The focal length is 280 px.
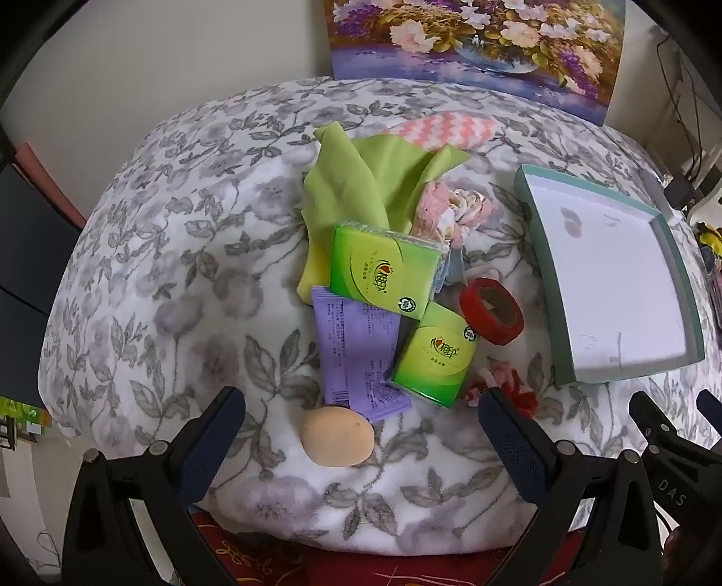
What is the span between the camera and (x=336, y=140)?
0.585 ft

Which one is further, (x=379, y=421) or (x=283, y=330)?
(x=283, y=330)

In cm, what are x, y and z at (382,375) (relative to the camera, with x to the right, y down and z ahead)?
(1.4, 4.1, 17.0)

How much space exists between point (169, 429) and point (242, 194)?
10.32 inches

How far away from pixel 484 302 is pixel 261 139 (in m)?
0.36

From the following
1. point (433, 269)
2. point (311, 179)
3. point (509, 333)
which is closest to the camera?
point (433, 269)

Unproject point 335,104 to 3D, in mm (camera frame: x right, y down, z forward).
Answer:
(-39, -322, 347)

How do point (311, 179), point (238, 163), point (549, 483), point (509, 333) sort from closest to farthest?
point (549, 483) → point (509, 333) → point (311, 179) → point (238, 163)

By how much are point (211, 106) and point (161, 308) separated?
1.636ft

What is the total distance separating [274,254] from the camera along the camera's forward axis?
24.6cm

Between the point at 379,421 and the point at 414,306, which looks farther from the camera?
the point at 379,421

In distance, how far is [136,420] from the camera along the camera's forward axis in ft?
0.64

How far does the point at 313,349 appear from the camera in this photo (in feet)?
0.69

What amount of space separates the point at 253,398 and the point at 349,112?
39.2 cm

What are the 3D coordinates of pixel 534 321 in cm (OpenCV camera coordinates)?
(14.8, 1.0, 20.2)

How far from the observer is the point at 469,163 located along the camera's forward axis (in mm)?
273

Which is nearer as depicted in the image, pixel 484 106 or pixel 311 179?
pixel 311 179

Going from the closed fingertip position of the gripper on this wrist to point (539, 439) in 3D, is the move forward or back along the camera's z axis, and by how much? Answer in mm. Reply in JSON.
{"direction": "back", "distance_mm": 67}

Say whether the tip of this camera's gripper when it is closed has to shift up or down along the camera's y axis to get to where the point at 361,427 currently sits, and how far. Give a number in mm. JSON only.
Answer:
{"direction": "down", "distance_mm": 38}

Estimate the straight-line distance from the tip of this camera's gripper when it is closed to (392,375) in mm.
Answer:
48

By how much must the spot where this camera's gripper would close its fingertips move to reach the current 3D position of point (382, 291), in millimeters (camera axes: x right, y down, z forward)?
(14, -46, 35)

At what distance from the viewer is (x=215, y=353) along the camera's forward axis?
21.5 centimetres

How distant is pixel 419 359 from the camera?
173 millimetres

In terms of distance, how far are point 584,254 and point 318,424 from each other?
0.979 ft

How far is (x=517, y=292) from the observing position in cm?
21.2

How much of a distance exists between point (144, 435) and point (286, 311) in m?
0.20

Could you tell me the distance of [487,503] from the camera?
0.499ft
